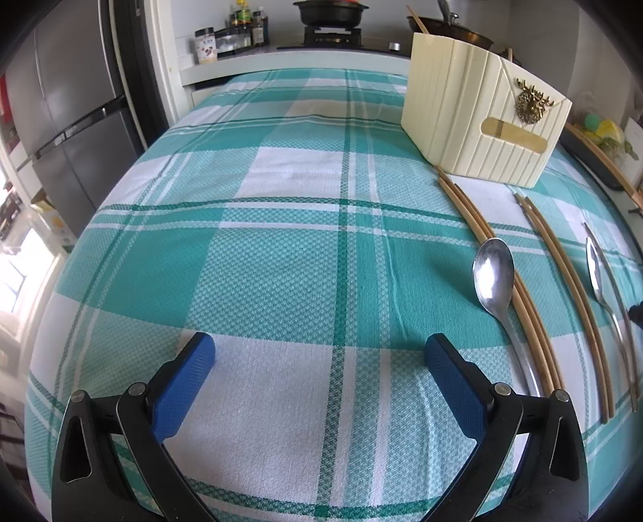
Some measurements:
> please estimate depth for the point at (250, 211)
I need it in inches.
6.3
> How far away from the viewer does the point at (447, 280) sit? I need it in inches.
5.1
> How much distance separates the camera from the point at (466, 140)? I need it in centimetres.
16.4
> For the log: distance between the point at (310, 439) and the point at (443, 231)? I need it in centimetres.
14.5
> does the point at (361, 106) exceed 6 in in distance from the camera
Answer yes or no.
Yes
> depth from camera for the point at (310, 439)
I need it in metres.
0.084
